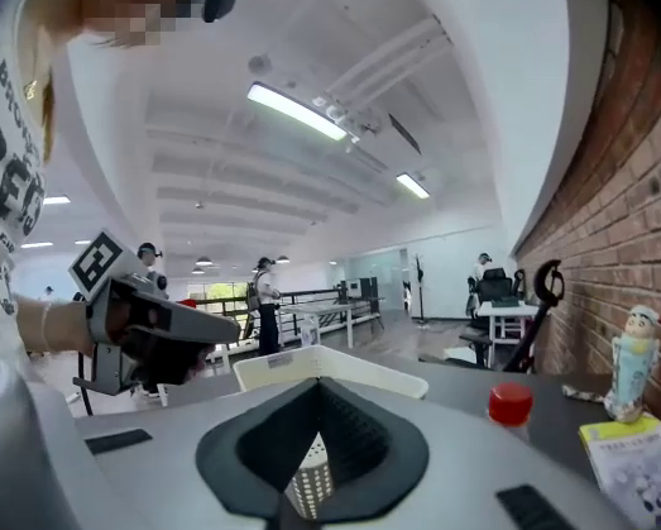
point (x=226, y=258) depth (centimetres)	596.4
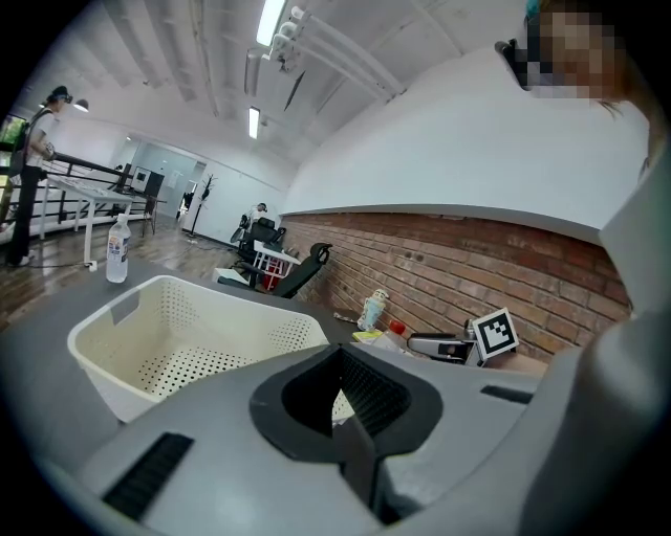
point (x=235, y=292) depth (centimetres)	59.3
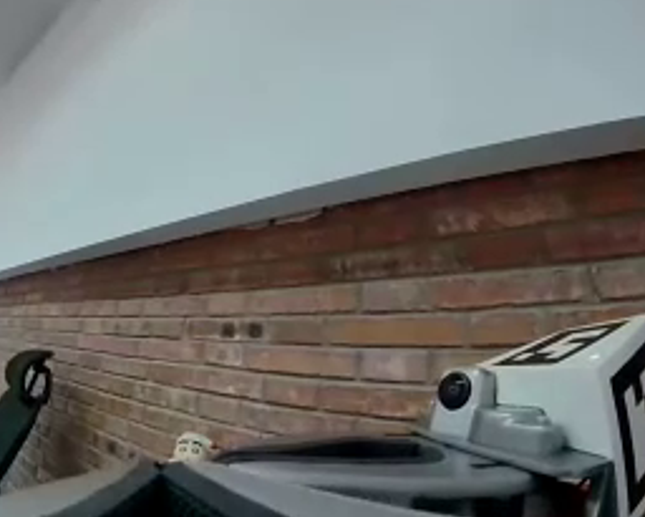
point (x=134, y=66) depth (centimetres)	106.2
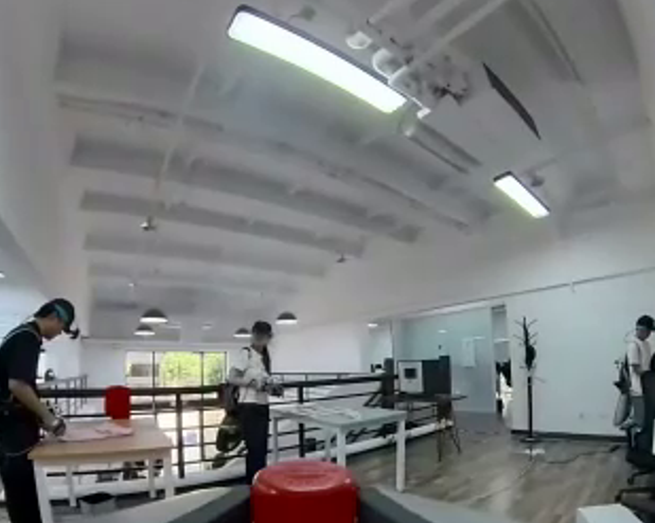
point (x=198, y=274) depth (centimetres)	613.0
